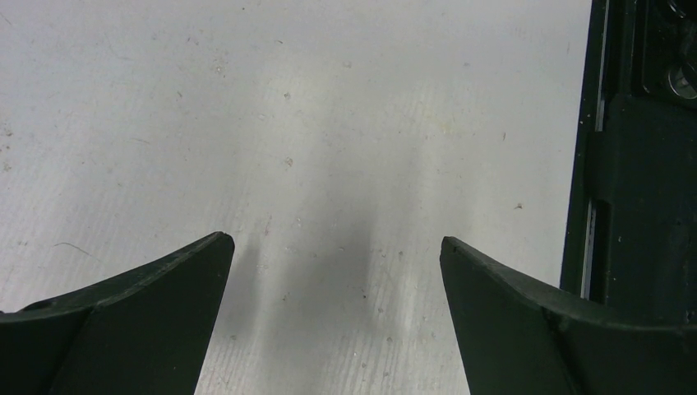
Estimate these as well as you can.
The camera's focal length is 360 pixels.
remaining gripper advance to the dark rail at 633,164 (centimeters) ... 10.9
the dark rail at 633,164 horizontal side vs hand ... right
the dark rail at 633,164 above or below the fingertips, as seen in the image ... above
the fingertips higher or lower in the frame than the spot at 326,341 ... higher
